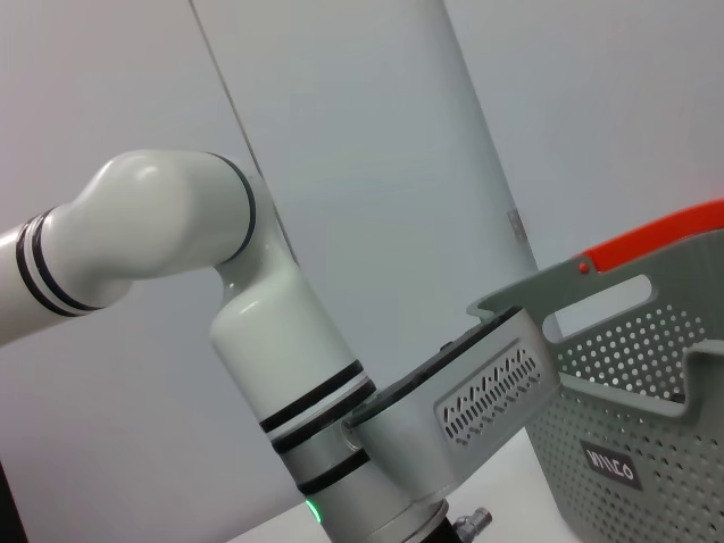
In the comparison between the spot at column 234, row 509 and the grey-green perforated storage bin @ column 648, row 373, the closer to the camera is the grey-green perforated storage bin @ column 648, row 373.
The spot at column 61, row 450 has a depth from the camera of 81.2 centimeters.
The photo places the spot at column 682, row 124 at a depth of 61.1 centimeters.
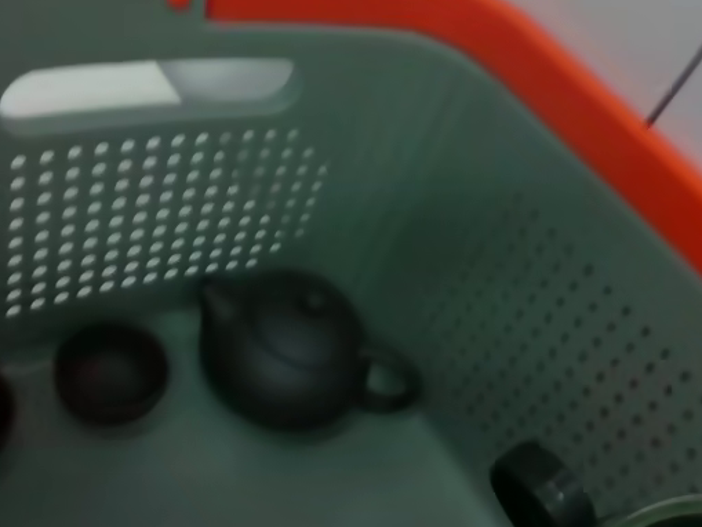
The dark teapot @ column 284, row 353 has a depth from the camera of 36.4 centimeters.
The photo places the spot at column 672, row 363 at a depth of 30.8 centimeters.
